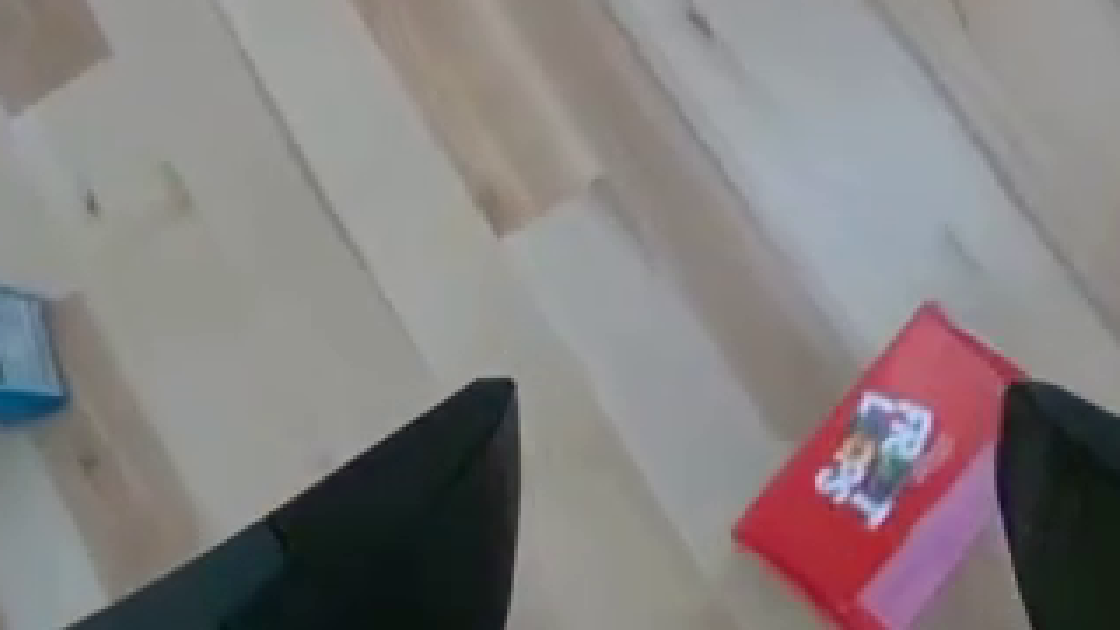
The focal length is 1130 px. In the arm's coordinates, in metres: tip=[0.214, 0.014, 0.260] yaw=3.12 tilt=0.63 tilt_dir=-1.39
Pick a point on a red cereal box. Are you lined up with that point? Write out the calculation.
Red cereal box: pixel (869, 516)
Going straight down, the gripper lands at: (809, 492)
Gap right in the image ≈ 0.013 m
Gap up in the image ≈ -0.005 m
Image right, in the arm's axes = (cos(yaw), sin(yaw)) = (cos(3.12), sin(3.12)) = (-1.000, 0.022)
Image up, in the arm's axes = (-sin(yaw), cos(yaw)) = (-0.022, -1.000)
Move = gap right × image right + gap up × image up = 0.013 × (-1.000, 0.022) + (-0.005) × (-0.022, -1.000) = (-0.013, 0.005) m
Goal = tip + move = (0.214, 0.014) + (-0.013, 0.005) = (0.201, 0.019) m
Length of the move = √((-0.013)² + 0.005²) = 0.014 m
Lined up (within 0.02 m)? 0.014 < 0.02, so yes
